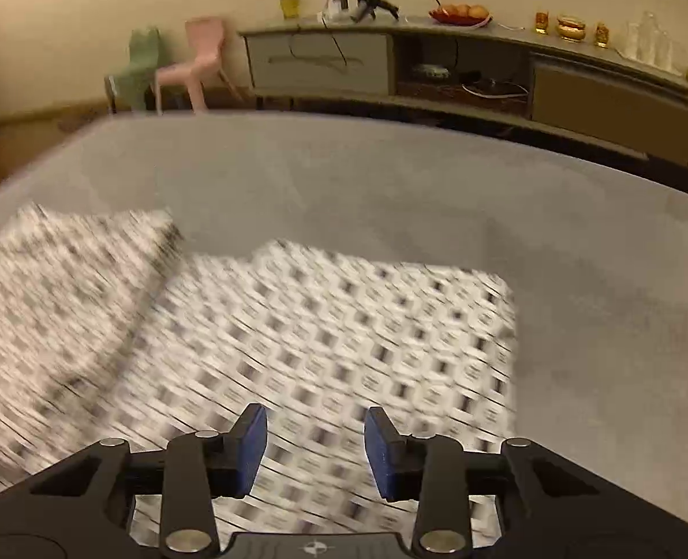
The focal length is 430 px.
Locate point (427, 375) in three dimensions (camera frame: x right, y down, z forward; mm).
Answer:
(35, 39, 176)

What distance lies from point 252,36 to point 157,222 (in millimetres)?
1527

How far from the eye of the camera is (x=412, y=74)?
1428 mm

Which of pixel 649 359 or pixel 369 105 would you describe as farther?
pixel 369 105

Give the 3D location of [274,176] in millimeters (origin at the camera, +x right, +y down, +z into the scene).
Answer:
(-64, -98, 399)

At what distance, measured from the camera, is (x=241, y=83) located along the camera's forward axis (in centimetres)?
199.7

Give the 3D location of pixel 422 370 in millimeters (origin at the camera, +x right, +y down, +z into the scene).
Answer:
(33, 37, 177)

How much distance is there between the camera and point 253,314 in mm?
210

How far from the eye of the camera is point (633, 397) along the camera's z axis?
0.20 meters

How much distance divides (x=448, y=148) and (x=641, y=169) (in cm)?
115.2

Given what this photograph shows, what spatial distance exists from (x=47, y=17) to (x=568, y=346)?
11.472ft

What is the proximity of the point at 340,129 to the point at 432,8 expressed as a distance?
52.94 inches

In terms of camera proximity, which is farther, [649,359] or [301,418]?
[649,359]

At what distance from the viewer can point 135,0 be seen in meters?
1.88

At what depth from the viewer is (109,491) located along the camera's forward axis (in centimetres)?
6.2

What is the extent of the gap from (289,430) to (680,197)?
458mm

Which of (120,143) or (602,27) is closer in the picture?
(120,143)

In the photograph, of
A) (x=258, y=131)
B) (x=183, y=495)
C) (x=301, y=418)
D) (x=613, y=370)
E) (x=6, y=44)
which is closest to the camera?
(x=183, y=495)

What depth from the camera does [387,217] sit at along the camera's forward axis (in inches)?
13.20

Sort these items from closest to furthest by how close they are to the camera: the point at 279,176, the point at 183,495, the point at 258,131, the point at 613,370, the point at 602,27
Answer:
the point at 183,495
the point at 613,370
the point at 279,176
the point at 258,131
the point at 602,27

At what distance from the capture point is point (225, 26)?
182.7 cm

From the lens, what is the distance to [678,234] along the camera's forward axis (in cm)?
30.8

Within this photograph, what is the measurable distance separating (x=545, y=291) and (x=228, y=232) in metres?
0.23
